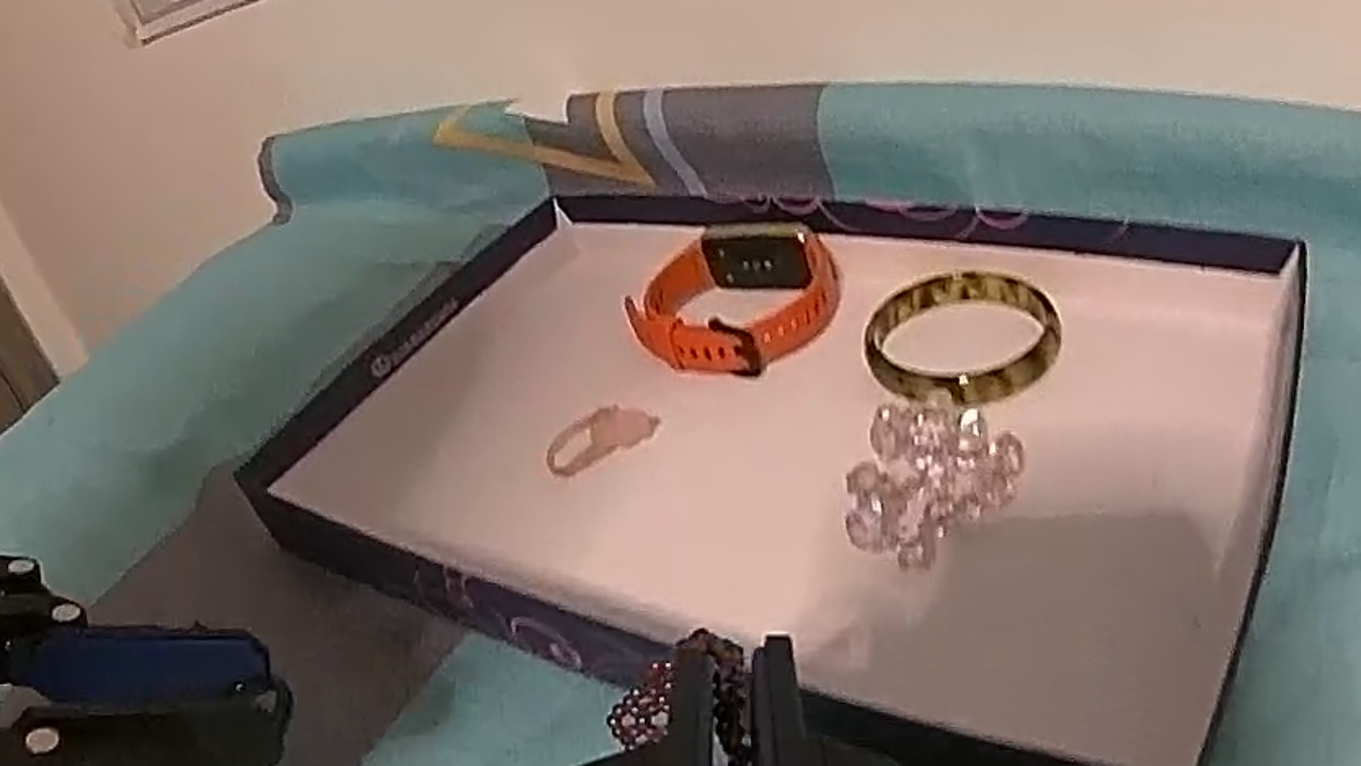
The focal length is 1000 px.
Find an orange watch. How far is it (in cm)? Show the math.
Location: (764, 255)
Edges: (666, 363), (815, 238)
Size in pixels = sqrt((815 - 666)**2 + (363 - 238)**2) = 194 px
Real size ~ 7.0 cm
Depth = focal length * real size / size in pixels = 1000 * 7.0 / 194 = 36.1 cm
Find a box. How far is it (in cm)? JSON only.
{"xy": [1045, 675], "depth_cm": 21.3}
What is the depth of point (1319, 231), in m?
0.31
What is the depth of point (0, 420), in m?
1.23
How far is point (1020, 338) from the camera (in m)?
0.31
